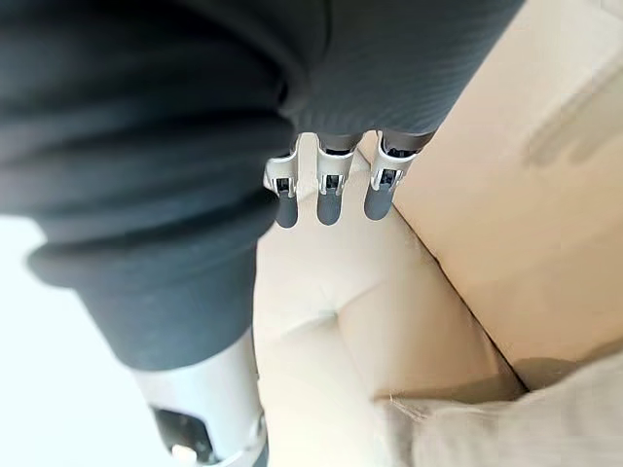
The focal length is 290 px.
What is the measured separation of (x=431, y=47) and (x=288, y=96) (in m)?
0.034

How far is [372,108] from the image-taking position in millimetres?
82

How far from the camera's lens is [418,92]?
3.11 inches

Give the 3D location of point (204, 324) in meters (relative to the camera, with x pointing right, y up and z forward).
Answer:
(-0.022, -0.017, 0.065)

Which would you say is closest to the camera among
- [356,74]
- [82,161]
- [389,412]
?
[82,161]

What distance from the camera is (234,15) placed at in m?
0.045

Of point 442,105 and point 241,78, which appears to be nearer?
point 241,78

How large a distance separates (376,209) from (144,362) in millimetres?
149

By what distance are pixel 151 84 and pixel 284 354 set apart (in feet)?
1.651

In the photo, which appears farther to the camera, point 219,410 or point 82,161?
point 219,410

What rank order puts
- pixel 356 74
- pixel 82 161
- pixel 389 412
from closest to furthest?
pixel 82 161, pixel 356 74, pixel 389 412

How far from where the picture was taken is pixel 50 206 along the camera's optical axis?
4.9 cm

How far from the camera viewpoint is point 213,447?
0.241 feet

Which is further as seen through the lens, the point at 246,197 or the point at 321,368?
the point at 321,368

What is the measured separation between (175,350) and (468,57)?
0.312 feet

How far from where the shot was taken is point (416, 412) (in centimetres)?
38.6

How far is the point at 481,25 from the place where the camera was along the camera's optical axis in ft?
0.200

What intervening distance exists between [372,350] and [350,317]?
6.3cm

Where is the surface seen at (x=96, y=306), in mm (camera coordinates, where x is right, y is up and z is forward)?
(-41, -12, 59)

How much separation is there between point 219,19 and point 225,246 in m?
0.038

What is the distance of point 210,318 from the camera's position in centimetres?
6.5

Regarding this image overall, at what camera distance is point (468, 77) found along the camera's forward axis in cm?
7.7

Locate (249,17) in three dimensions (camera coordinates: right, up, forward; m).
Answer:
(-0.008, 0.036, 0.046)
